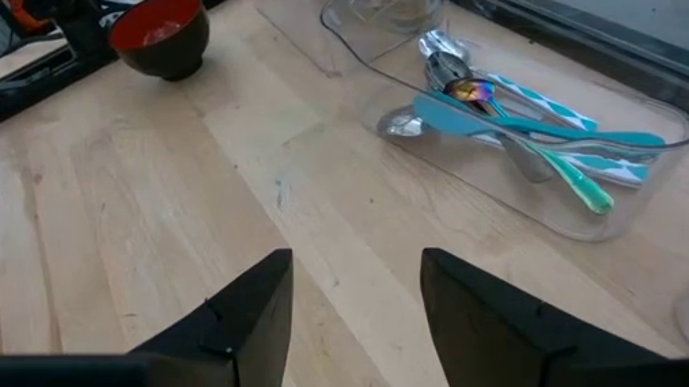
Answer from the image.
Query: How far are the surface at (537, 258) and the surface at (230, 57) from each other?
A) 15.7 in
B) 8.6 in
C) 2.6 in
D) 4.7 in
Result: A
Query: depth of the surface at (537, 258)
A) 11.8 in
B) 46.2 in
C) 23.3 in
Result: A
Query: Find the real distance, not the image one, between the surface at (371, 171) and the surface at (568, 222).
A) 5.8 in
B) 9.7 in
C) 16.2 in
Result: A
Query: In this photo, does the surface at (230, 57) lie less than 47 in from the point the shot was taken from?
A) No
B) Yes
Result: B
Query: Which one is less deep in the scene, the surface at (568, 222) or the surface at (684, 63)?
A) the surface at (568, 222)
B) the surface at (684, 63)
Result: A
